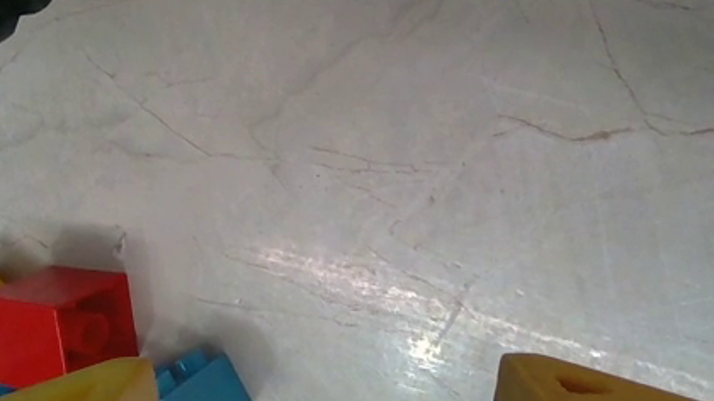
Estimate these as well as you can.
- Which has less clearance from the photo's top edge, the blue lego at (203, 393) or the red lego at (58, 321)?
- The red lego
- Suppose the blue lego at (203, 393) gets carried past the red lego at (58, 321) to its far side. Would it go left or right across the image?
- Left
- Would the claim 'the red lego at (58, 321) sits to the left of the blue lego at (203, 393) from the camera's view' be a mistake?
- No
